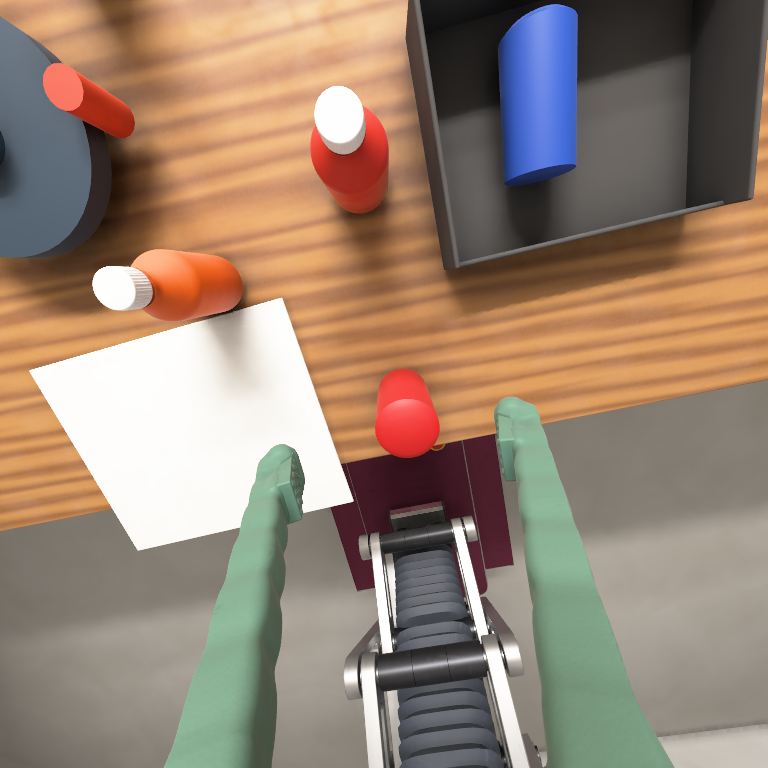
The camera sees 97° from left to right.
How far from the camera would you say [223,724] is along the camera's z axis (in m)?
0.06

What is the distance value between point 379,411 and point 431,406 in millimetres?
42

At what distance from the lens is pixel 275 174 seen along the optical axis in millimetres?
299

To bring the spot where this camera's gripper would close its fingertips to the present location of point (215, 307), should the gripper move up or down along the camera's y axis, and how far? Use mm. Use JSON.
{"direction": "up", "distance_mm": 94}

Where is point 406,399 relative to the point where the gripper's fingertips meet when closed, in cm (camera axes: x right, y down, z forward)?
(1.1, -1.8, 9.4)

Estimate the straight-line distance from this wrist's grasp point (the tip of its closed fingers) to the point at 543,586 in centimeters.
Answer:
10.8

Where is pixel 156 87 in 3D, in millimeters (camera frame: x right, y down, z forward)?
(-188, -244, 281)

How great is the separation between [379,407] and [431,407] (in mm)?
44

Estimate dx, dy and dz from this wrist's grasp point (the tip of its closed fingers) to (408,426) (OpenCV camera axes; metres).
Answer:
(0.013, 0.004, 0.096)

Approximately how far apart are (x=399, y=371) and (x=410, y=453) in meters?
0.10

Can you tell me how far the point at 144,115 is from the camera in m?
0.29

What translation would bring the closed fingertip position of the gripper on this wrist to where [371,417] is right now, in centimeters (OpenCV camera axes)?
(-2.0, 0.7, 19.7)

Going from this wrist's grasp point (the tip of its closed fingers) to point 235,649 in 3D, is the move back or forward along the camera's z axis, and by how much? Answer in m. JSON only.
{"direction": "back", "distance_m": 0.103}

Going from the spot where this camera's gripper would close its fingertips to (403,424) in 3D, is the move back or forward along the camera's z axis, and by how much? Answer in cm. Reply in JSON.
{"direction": "forward", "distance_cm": 9.5}

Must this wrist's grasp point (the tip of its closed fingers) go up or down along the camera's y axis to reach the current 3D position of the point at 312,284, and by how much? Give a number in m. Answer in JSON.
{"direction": "up", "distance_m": 0.125}

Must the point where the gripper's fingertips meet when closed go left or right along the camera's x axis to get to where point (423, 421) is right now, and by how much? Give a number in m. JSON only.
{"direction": "right", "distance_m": 0.025}

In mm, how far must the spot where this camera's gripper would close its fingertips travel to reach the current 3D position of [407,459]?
768

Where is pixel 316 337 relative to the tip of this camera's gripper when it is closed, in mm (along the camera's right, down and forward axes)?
(-74, -76, 171)

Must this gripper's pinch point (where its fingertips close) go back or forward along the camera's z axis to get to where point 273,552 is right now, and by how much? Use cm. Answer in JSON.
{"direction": "back", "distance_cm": 7.3}

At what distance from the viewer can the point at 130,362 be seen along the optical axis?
0.35m
